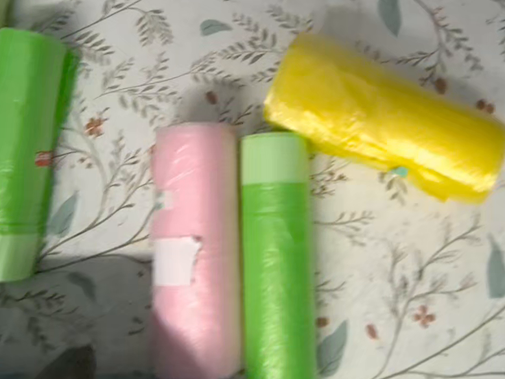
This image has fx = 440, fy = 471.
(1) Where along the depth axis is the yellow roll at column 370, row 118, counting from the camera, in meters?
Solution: 0.244m
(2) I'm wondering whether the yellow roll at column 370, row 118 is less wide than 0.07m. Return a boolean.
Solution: true
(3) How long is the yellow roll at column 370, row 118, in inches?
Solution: 5.2in
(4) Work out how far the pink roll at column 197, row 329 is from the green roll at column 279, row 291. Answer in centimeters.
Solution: 4.6cm
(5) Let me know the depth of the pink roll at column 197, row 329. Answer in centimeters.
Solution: 23.0cm
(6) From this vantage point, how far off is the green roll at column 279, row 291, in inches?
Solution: 9.4in
